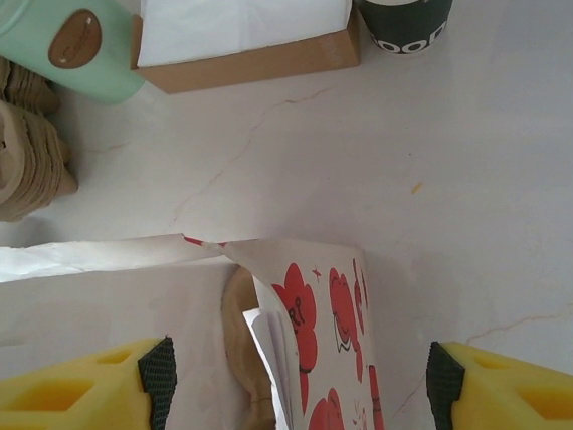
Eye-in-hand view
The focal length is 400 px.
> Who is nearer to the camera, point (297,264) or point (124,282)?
Point (297,264)
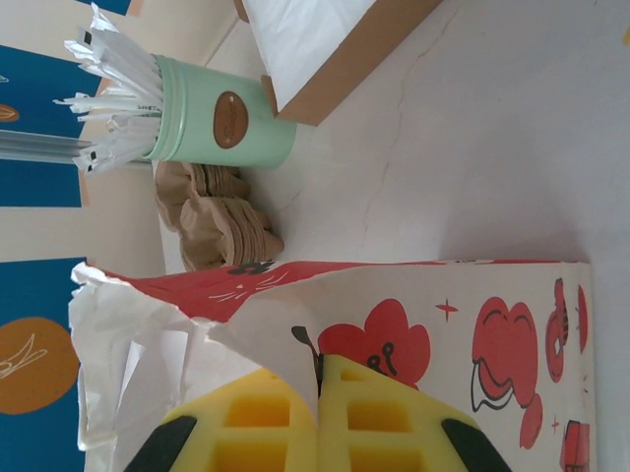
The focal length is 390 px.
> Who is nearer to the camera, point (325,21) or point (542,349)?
Point (542,349)
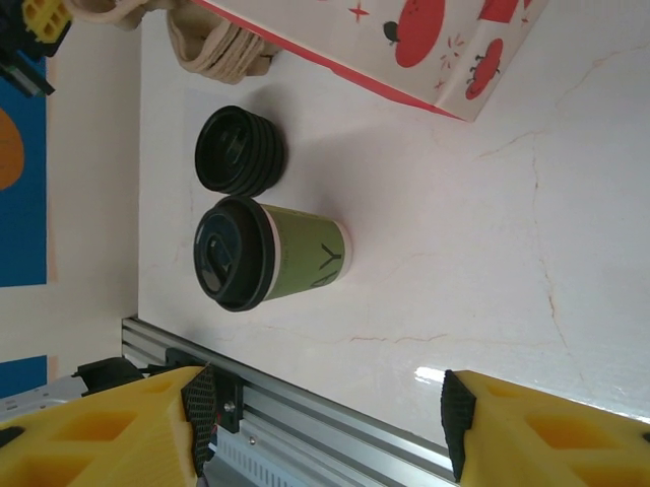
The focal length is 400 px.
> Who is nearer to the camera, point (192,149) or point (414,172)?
Point (414,172)
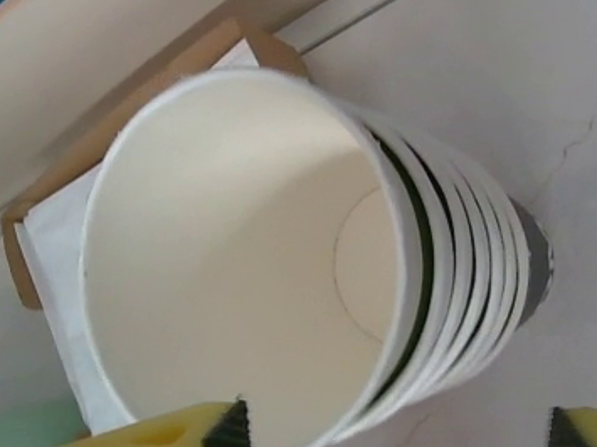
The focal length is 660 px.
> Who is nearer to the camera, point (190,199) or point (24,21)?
Point (190,199)
